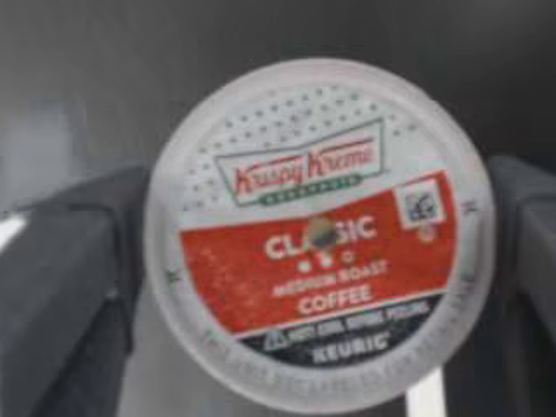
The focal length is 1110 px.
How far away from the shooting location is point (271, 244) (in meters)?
0.120

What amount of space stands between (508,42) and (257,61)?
0.072 meters

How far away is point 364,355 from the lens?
121mm

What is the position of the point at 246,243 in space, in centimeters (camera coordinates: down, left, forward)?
(0.4, 0.3, 12.1)

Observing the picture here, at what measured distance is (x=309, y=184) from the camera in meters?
0.119

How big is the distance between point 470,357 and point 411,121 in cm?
17.4

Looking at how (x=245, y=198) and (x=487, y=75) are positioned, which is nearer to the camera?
(x=245, y=198)

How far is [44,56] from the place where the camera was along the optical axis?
1.085 ft

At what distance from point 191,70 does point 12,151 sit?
5.7cm

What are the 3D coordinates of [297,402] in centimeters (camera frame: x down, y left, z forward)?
(2.1, -0.2, 12.2)

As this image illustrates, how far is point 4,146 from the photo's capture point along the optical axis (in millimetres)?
322

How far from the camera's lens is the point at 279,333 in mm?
121

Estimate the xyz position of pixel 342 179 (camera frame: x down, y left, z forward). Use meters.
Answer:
(-0.003, -0.007, 0.119)

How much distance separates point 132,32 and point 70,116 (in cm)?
3.2

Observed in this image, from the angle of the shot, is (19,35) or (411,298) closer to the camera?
(411,298)

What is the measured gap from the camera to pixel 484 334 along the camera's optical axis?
0.930 ft

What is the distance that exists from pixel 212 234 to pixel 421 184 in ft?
0.077

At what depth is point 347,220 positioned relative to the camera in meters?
0.119

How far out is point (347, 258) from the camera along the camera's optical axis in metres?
0.120
